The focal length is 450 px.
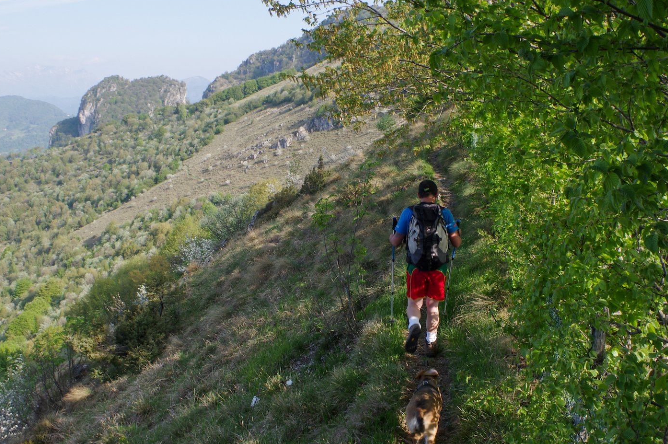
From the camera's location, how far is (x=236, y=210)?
100ft

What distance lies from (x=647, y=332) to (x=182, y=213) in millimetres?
61631

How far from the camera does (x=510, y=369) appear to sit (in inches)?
179

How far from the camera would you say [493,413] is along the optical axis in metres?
4.07

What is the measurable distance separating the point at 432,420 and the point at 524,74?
310cm

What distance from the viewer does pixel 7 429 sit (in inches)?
607

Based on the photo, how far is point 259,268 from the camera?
15.5 m

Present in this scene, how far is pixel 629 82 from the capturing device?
1.84 m

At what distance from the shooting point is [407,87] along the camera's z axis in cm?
770

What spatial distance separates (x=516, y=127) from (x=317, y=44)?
4845mm

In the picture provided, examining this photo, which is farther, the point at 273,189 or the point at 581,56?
the point at 273,189

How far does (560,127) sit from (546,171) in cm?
214

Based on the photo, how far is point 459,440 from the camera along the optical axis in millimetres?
4100

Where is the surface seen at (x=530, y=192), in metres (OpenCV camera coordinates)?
(1.90, -0.28, 4.29)

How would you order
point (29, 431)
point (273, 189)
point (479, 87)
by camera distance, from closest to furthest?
point (479, 87) → point (29, 431) → point (273, 189)

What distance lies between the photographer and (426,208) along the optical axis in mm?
5346

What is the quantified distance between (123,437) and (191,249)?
20.7m

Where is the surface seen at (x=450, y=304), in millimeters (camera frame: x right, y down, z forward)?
(1717, 1214, 6484)

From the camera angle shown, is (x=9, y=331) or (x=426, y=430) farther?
(x=9, y=331)

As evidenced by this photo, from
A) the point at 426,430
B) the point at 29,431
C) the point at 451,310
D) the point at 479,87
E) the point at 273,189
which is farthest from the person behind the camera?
the point at 273,189

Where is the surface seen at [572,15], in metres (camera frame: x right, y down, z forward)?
(0.84, -0.72, 1.59)

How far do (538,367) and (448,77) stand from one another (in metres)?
3.90
